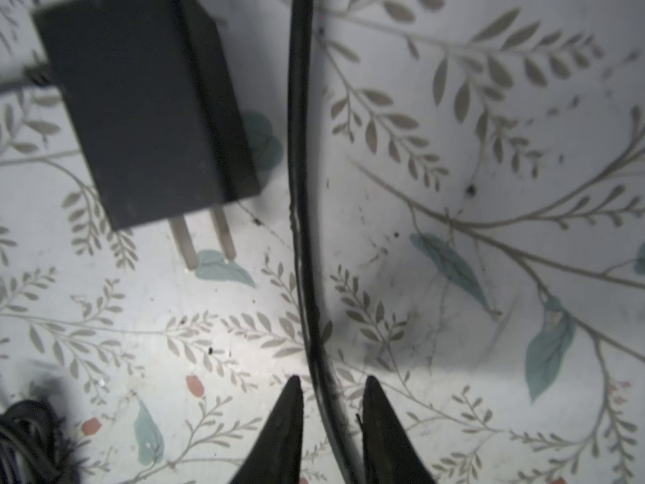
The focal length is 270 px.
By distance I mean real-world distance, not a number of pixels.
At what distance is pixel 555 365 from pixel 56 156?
190 millimetres

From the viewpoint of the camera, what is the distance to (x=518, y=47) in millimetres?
77

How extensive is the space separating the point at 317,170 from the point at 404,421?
9.8cm

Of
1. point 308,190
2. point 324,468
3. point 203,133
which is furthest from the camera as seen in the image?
point 324,468

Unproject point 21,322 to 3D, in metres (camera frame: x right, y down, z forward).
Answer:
(-0.116, 0.029, 0.110)

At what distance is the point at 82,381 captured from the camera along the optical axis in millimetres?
114

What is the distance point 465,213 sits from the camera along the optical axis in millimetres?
89

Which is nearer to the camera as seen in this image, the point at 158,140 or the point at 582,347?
the point at 158,140

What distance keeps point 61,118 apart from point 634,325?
208 millimetres

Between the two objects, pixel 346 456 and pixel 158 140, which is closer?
pixel 158 140

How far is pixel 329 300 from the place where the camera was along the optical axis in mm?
100

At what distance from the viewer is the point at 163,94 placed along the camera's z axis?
2.51 inches

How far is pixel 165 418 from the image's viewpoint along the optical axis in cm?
11.6

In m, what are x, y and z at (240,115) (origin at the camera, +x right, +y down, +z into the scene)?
(-0.026, -0.038, 0.087)

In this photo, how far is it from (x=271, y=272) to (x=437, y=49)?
85 mm

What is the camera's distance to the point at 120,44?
62 millimetres

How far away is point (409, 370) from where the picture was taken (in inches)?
4.09
